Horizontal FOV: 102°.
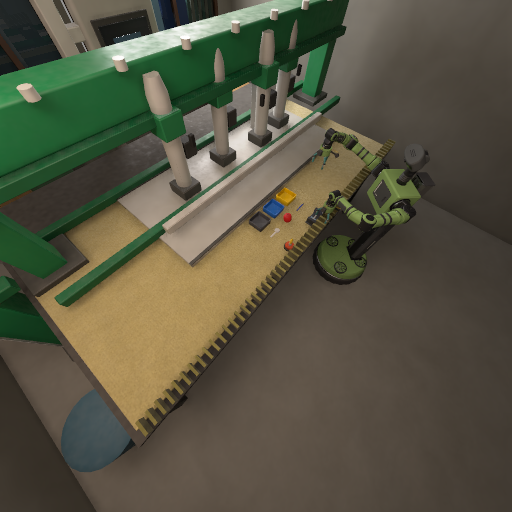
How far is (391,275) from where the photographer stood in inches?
95.98

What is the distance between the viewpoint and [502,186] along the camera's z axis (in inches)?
96.05

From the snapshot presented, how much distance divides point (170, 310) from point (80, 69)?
4.140 feet

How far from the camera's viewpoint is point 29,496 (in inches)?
47.92

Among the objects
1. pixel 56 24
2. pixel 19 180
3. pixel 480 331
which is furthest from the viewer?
pixel 480 331

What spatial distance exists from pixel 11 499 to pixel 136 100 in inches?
90.34

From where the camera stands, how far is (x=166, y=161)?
71.78 inches

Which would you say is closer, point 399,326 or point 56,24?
point 56,24

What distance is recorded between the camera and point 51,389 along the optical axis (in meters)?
1.739

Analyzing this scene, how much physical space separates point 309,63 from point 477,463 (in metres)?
4.146

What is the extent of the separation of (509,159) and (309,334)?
291.1 centimetres

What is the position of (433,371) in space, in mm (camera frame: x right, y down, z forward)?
(1697, 1104, 1973)

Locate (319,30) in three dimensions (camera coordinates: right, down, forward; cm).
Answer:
(57.7, -204.7, 187.4)

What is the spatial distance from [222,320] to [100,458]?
1.064 m

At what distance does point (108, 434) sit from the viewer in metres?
1.271

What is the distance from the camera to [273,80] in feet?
5.427

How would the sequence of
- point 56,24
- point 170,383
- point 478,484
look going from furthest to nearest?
point 478,484, point 56,24, point 170,383

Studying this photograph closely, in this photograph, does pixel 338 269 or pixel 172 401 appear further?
pixel 338 269

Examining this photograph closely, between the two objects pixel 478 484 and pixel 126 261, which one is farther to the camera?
pixel 478 484

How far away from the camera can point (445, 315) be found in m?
2.243

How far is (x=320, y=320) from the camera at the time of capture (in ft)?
7.024

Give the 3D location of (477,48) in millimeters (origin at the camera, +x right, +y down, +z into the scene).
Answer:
(2075, -1944, 1934)

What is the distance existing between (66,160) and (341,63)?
3.291 metres
